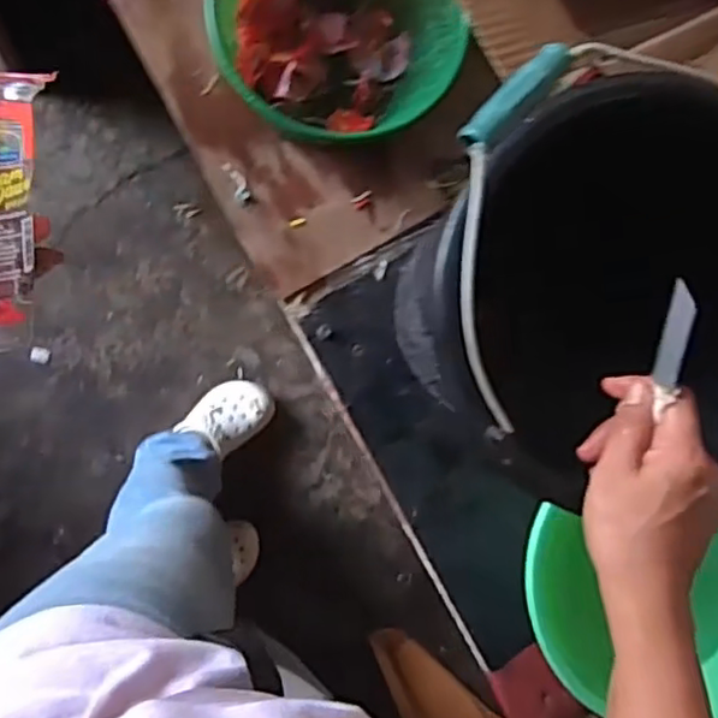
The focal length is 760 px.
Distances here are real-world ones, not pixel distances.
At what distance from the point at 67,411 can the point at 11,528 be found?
0.709 ft

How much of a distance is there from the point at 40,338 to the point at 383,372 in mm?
785

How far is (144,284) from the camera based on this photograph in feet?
4.19

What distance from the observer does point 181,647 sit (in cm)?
47.1

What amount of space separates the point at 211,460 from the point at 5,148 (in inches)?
35.80

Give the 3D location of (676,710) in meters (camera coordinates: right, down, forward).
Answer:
(0.161, 0.179, 0.412)

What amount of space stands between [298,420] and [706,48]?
914 millimetres

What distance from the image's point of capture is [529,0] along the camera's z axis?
0.54 metres

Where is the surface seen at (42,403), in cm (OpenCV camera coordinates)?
(-53.9, 7.6, 125.3)

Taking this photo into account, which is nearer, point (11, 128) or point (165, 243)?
point (11, 128)

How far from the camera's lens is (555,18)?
554 millimetres

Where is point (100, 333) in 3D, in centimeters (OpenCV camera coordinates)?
(-44.2, -4.3, 125.8)

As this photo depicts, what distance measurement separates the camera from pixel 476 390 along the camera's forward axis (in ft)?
1.46

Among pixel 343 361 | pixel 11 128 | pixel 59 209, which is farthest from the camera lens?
pixel 59 209

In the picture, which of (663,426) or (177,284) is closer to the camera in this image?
(663,426)

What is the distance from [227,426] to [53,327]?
33.7 centimetres

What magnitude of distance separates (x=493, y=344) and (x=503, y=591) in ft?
0.72

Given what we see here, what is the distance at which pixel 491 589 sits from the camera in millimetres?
682

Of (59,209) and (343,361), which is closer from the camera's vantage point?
(343,361)

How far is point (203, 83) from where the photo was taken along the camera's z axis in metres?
0.62

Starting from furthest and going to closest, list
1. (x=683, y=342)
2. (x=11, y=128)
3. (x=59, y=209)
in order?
1. (x=59, y=209)
2. (x=683, y=342)
3. (x=11, y=128)

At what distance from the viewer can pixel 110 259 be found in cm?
125.8

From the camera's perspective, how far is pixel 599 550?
1.443 ft
